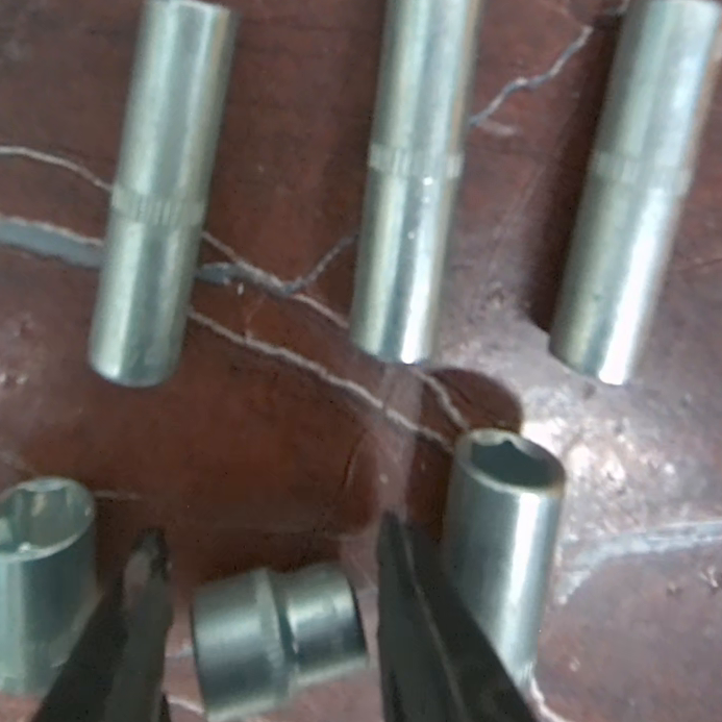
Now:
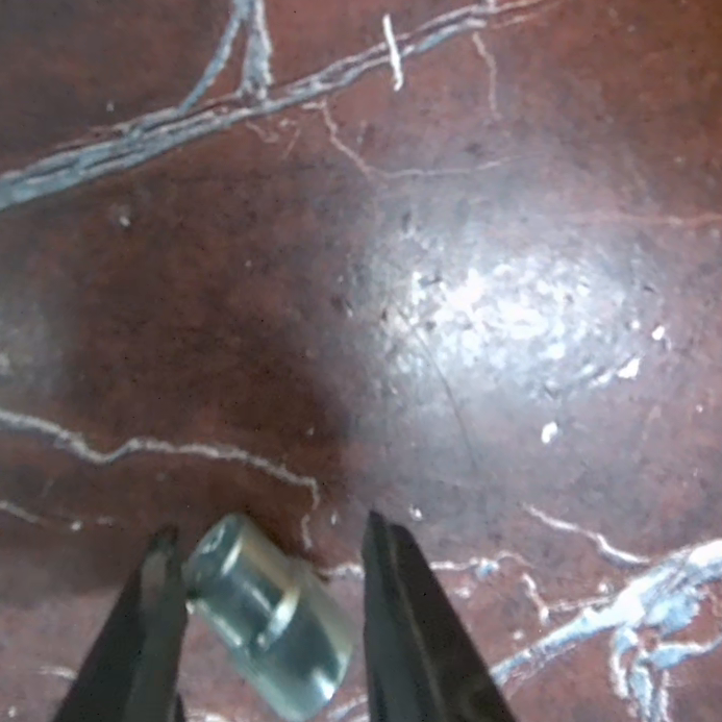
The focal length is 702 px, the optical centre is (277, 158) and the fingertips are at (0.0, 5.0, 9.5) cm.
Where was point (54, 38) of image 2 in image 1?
[712, 431]
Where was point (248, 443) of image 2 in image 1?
out of view
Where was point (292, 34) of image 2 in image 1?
out of view
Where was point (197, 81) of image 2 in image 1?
out of view
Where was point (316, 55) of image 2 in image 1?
out of view
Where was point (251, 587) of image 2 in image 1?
out of view
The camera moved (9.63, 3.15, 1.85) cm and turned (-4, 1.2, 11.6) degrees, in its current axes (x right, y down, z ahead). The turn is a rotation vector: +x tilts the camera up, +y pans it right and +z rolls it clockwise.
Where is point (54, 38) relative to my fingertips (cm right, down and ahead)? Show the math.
Match in image 1: (712, 431)
Lens distortion: small
With the camera's turn undone = (712, 431) rotated by (4, -1.2, -11.6) degrees = (723, 286)
Disparity in x = 723 - 54 = 669 px
Pixels from centre = 723 - 277 = 446 px
Depth = (focal length * move right - pixels from centre * move ahead) / disparity = (702 * 9.63 - 446 * 1.85) / 669 = (6760.26 - 825.1) / 669 = 5935.16 / 669 = 8.9 cm
Right of the camera = (x - centre x) * depth / focal length = (54 - 277) * 8.9 / 702 = -2.8 cm
Down from the camera = (y - centre y) * depth / focal length = (38 - 158) * 8.9 / 702 = -1.5 cm
From the fingertips = (right, down, depth) - fingertips = (-2.8, -1.5, 8.9) - (0.0, 5.0, 9.5) = (-2.8, -6.5, -0.6) cm
Is that point where the fingertips would close? no
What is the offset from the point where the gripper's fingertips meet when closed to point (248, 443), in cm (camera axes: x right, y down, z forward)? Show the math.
Match in image 1: out of view, so can't triangulate
Depth: about 10.4 cm
Right of the camera: about -0.4 cm
Down from the camera: about 4.0 cm
From the fingertips = (right, down, depth) - fingertips = (-0.4, 4.0, 10.4) - (0.0, 5.0, 9.5) = (-0.4, -1.0, 0.9) cm
Is that point where the fingertips would close? maybe
